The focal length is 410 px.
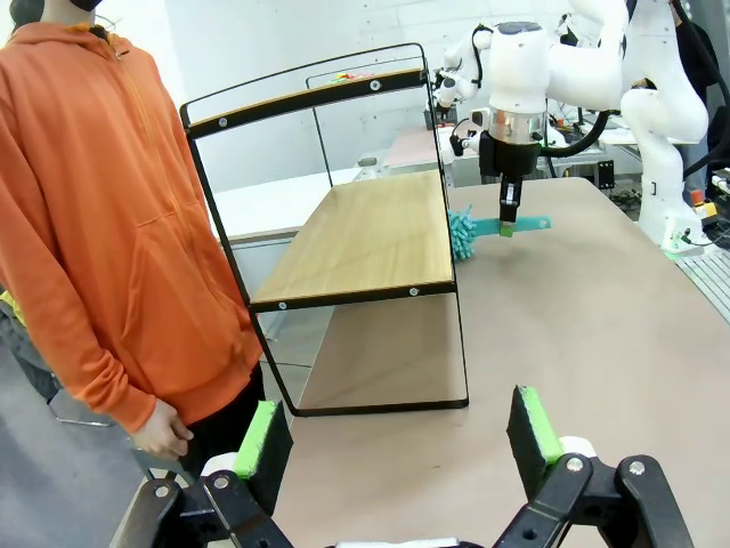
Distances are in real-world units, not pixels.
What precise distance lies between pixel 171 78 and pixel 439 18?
2267 millimetres

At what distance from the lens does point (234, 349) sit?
0.659 metres

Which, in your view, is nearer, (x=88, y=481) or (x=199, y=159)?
(x=199, y=159)

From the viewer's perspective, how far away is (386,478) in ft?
1.215

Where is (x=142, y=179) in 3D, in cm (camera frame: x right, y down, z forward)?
(-30.8, -13.8, 50.2)

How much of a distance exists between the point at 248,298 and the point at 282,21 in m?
3.398

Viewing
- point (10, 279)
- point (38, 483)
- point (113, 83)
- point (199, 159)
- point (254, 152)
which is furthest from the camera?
point (254, 152)

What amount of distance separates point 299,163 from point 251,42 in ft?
3.074

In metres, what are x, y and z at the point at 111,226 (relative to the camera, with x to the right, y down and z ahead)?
(-0.334, -0.070, 0.470)

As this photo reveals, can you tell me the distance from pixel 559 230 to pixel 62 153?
0.850 metres

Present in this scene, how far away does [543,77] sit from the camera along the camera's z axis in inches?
19.34

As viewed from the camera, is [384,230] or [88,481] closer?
[384,230]

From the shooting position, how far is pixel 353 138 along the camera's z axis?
11.283 ft

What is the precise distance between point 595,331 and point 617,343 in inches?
1.46

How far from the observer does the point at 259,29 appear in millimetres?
2478

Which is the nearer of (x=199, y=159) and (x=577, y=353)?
(x=199, y=159)

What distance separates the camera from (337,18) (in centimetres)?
293.0

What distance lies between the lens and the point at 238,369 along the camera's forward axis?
0.678 meters

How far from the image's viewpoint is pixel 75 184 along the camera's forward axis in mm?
420

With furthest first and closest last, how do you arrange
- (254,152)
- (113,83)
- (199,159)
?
(254,152)
(113,83)
(199,159)

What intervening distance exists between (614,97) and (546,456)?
1.980 ft

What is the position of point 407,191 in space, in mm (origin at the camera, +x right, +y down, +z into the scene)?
(64, -135, 614)

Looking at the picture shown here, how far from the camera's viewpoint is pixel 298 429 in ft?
1.474
